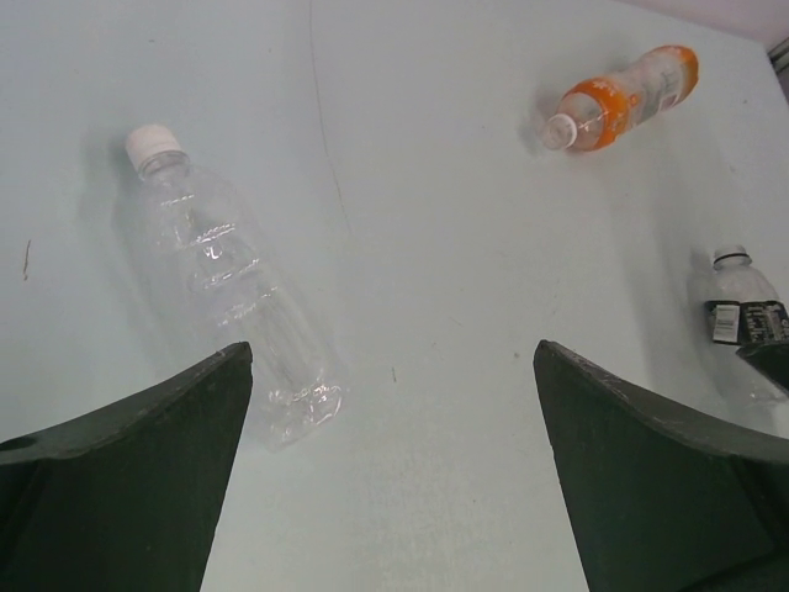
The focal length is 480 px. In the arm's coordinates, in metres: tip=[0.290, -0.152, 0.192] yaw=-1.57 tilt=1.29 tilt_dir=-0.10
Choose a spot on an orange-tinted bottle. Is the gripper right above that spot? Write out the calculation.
Orange-tinted bottle: pixel (607, 105)
Going straight down, the gripper lands at: (299, 429)
Gap right in the image ≈ 0.244 m
Gap up in the image ≈ 0.288 m
Image right, in the arm's axes = (cos(yaw), sin(yaw)) = (cos(-1.57), sin(-1.57)) = (0.001, -1.000)
Image up, in the arm's axes = (-sin(yaw), cos(yaw)) = (1.000, 0.001)
Move = gap right × image right + gap up × image up = 0.244 × (0.001, -1.000) + 0.288 × (1.000, 0.001) = (0.288, -0.244) m
Target = tip + move = (0.290, -0.152) + (0.288, -0.244) = (0.578, -0.396) m
Distance to move = √(0.288² + (-0.244)²) = 0.377 m
Lined up (within 0.02 m)? 0.377 ≥ 0.02, so no
